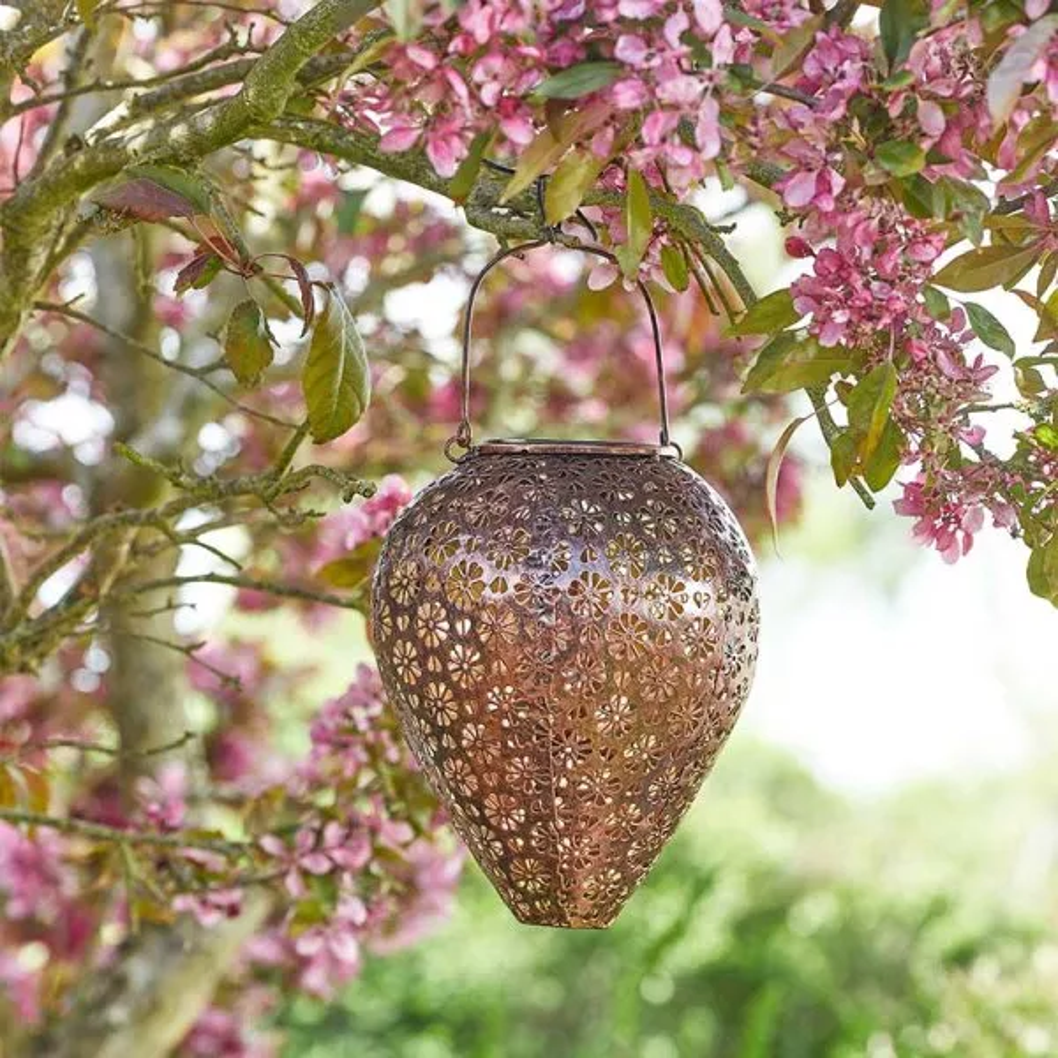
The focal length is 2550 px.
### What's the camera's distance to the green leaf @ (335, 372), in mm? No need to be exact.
1152

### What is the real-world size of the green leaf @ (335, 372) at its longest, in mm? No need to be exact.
67

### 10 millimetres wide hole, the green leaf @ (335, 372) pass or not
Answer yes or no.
no

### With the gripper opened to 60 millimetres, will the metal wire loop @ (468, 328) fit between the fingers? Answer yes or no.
no

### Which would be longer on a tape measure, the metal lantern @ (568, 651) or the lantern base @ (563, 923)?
metal lantern

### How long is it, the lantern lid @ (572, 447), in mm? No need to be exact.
94

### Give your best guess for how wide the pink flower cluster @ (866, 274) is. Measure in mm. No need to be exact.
64

